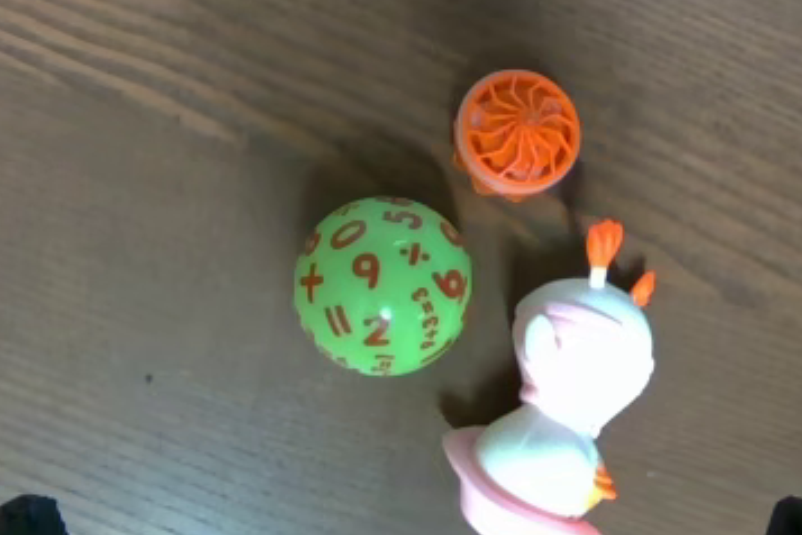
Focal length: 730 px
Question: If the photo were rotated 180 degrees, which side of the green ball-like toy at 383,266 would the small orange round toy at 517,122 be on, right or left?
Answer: left

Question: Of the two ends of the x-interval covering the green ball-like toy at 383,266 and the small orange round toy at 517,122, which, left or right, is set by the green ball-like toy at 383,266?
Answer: left

